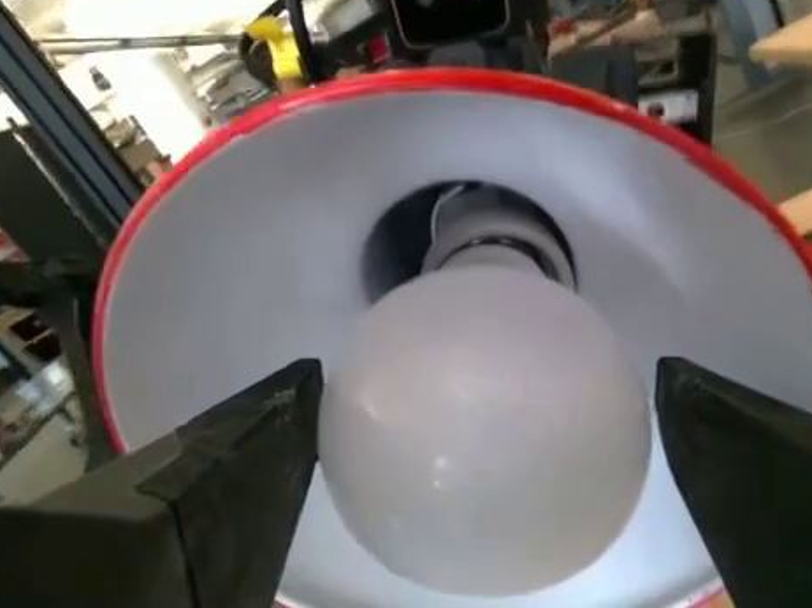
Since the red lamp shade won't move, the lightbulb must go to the left in the image to meet it.
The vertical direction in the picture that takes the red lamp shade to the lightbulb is down.
